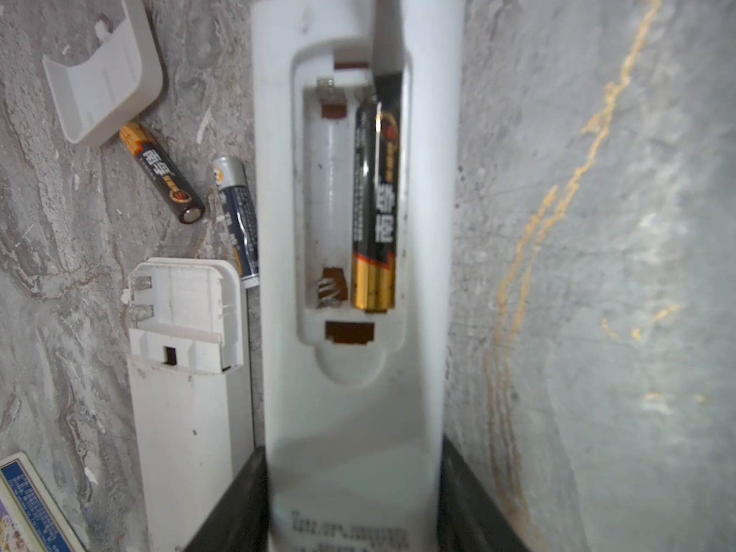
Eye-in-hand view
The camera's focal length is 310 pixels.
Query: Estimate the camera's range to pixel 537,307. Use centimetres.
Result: 8.3 cm
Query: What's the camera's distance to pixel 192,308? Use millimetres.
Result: 116 mm
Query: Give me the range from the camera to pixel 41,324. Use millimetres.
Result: 171 mm
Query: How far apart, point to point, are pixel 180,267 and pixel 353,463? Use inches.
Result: 3.7 in
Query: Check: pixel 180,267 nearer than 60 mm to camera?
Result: no
